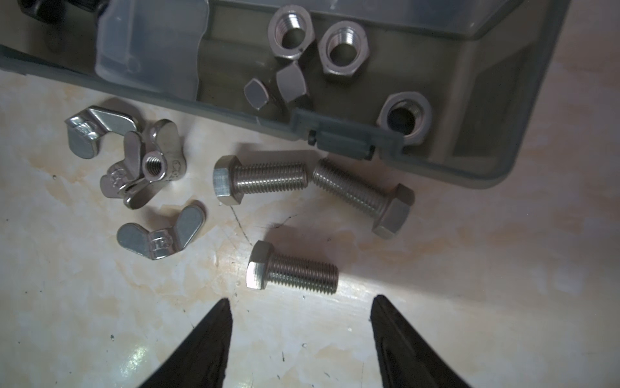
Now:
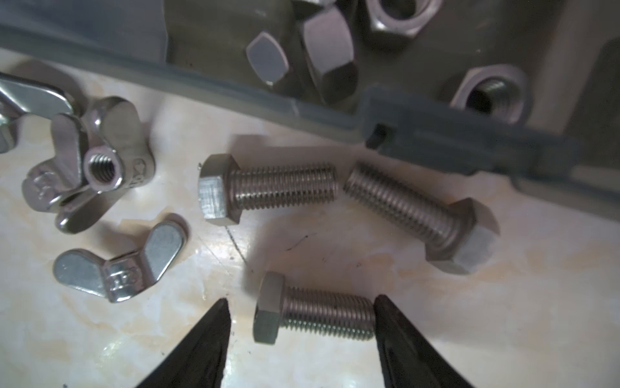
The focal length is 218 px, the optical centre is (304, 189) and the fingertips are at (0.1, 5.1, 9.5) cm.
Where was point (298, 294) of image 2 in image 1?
[280, 258]
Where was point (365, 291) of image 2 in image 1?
[334, 260]
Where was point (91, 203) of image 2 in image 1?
[145, 189]
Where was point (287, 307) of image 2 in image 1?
[271, 266]
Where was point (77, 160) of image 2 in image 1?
[138, 161]
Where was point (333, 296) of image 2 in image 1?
[307, 261]
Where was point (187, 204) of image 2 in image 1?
[207, 193]
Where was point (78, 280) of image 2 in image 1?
[131, 244]
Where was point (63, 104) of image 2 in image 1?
[131, 125]
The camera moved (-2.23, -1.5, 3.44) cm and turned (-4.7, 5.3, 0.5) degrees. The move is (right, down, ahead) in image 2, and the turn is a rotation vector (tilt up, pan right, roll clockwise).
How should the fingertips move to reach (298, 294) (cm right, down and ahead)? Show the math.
Match in image 1: (280, 258)
Lens distortion: small
Without the rotation = (280, 258) rotated by (4.7, -5.3, -0.5) degrees = (261, 240)
Shift in y = 240 - 294 = -54 px
Pixels from centre = 240 - 189 = 51 px
Depth = (focal length * move down - pixels from centre * move ahead) / shift = (218 * (-1.5) - 51 * 3.44) / (-54) = (-327 - 175.44) / (-54) = -502.44 / (-54) = 9.3 cm
Right of the camera: about -0.2 cm
Down from the camera: about 4.2 cm
From the fingertips = (right, down, depth) - fingertips = (-0.2, 4.2, 9.3) - (0.1, 5.1, 9.5) = (-0.3, -0.9, -0.2) cm
If I closed now, would that point be between the fingertips? yes
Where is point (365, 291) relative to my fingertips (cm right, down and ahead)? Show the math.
Match in image 1: (334, 260)
Lens distortion: small
Without the rotation = (334, 260) rotated by (4.7, -5.3, -0.5) degrees = (314, 240)
Shift in x = 314 - 365 = -51 px
Pixels from centre = 314 - 304 = 10 px
Depth = (focal length * move right - pixels from centre * move ahead) / shift = (218 * (-2.23) - 10 * 3.44) / (-51) = (-486.14 - 34.4) / (-51) = -520.54 / (-51) = 10.2 cm
Right of the camera: about 2.9 cm
Down from the camera: about 4.5 cm
From the fingertips = (right, down, depth) - fingertips = (2.9, 4.5, 10.2) - (0.1, 5.1, 9.5) = (2.8, -0.6, 0.7) cm
If I closed now, would that point be between the fingertips? maybe
